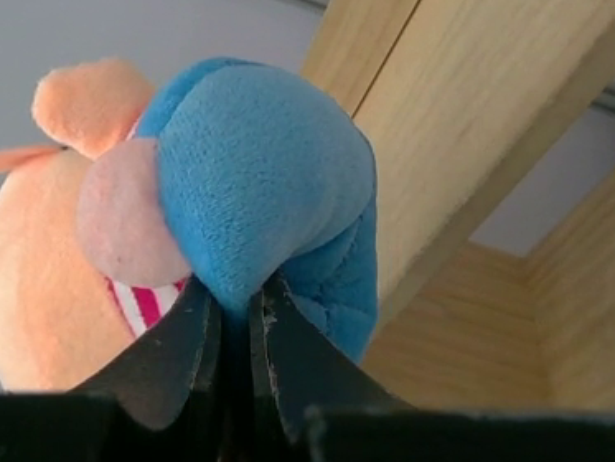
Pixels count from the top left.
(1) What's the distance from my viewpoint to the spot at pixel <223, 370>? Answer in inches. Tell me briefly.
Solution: Looking through the camera, the spot at pixel <223, 370> is about 3.4in away.
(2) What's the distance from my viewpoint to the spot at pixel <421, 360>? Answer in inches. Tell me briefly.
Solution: Looking through the camera, the spot at pixel <421, 360> is about 19.9in away.
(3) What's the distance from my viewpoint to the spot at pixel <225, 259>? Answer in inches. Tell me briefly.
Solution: Looking through the camera, the spot at pixel <225, 259> is about 4.6in away.
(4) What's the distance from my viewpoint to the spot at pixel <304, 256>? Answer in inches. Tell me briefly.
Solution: Looking through the camera, the spot at pixel <304, 256> is about 5.8in away.
